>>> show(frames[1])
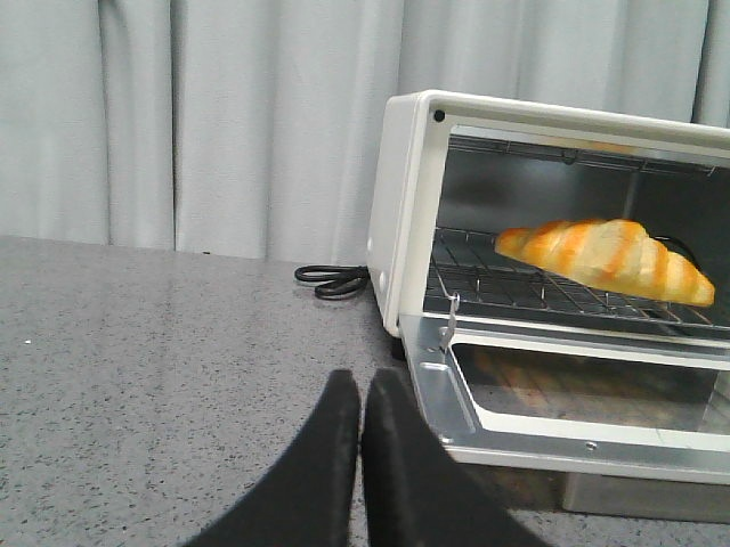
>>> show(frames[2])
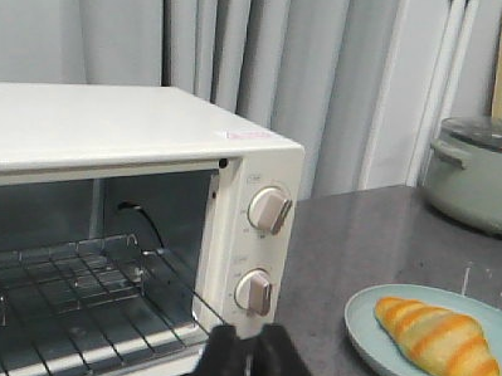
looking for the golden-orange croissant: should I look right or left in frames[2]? Right.
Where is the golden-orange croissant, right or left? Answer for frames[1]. Right.
